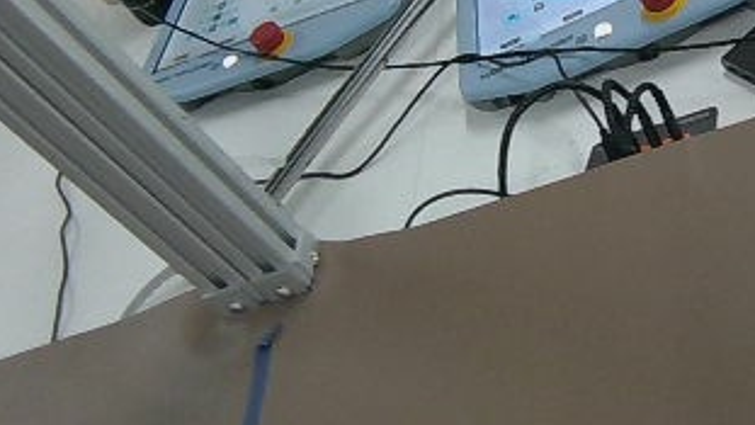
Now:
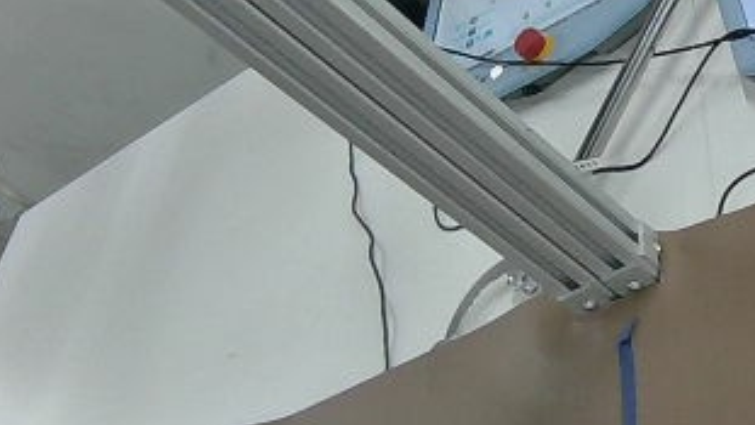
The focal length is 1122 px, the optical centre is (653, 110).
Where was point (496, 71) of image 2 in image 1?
[230, 60]
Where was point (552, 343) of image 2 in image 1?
[194, 340]
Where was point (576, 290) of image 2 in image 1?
[223, 289]
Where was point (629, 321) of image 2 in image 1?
[274, 326]
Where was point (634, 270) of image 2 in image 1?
[285, 276]
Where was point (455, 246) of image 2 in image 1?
hidden
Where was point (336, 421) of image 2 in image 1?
out of view
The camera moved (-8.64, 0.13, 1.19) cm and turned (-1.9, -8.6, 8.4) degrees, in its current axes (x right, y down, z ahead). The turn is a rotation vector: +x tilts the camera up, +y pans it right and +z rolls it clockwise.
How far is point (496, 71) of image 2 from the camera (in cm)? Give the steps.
Same point in image 1: (230, 60)
Lens distortion: small
Without the rotation = (230, 60) rotated by (1.9, 8.6, -8.4) degrees = (407, 73)
Shift in x = 407 − 496 = -89 px
Pixels from centre = 407 − 653 = -246 px
Depth = (focal length × move right − pixels from centre × move ahead) ÷ shift = (1122 × (-8.64) − (-246) × 1.19) ÷ (-89) = (-9694.08 − (-292.74)) ÷ (-89) = -9401.34 ÷ (-89) = 105.6 cm
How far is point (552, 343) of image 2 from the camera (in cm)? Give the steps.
Same point in image 1: (194, 340)
Lens distortion: small
Without the rotation = (194, 340) rotated by (1.9, 8.6, -8.4) degrees = (416, 341)
Shift in x = 416 − 552 = -136 px
Pixels from centre = 416 − 653 = -237 px
Depth = (focal length × move right − pixels from centre × move ahead) ÷ shift = (1122 × (-8.64) − (-237) × 1.19) ÷ (-136) = (-9694.08 − (-282.03)) ÷ (-136) = -9412.05 ÷ (-136) = 69.2 cm
